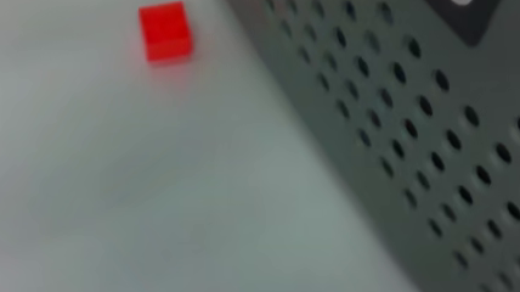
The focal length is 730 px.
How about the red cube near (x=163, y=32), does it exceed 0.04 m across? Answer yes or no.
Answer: no
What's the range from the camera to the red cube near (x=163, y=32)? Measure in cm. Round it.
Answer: about 25 cm
